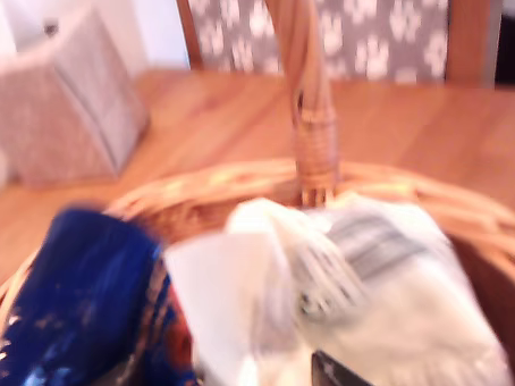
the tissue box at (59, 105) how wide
I'd say 13.8 cm.
